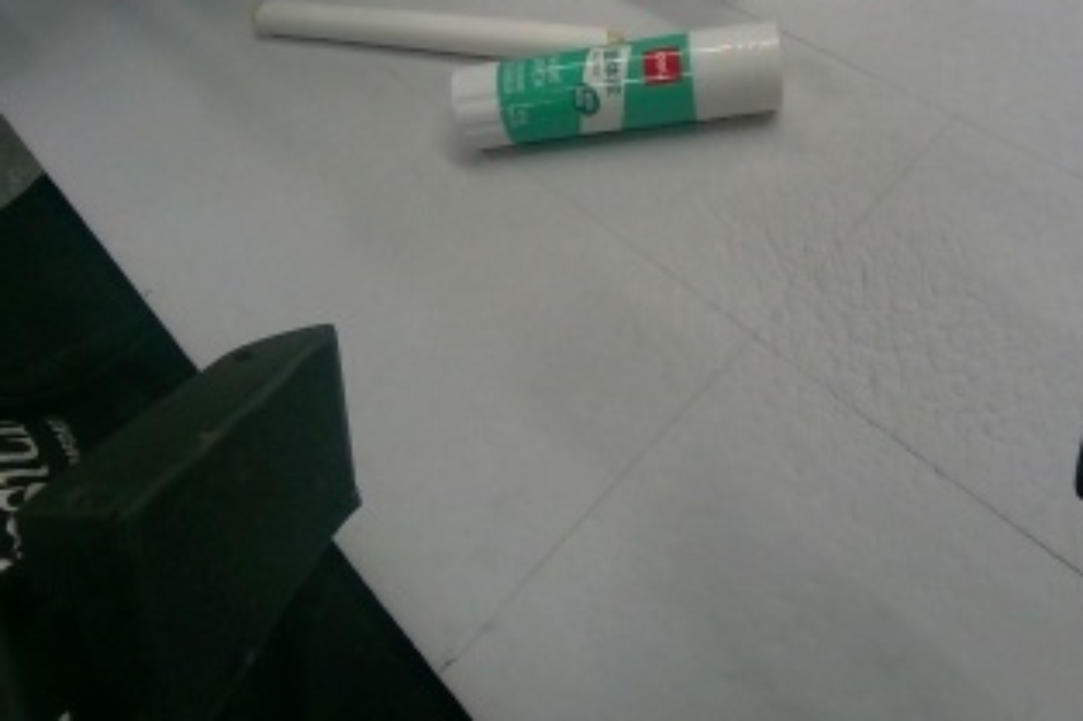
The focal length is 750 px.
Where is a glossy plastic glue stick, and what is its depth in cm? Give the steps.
Location: (701, 74)
Endpoints: (457, 109), (782, 64)
Span in the image = √((782 - 457)² + (109 - 64)²) = 328 px
Real span ≈ 9.4 cm
Depth = focal length · real span / span in the image = 750 · 9.4 / 328 = 21.5 cm
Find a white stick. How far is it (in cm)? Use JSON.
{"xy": [405, 29], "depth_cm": 26.1}
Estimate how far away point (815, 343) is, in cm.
19.0
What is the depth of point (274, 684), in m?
0.17
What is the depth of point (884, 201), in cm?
20.7
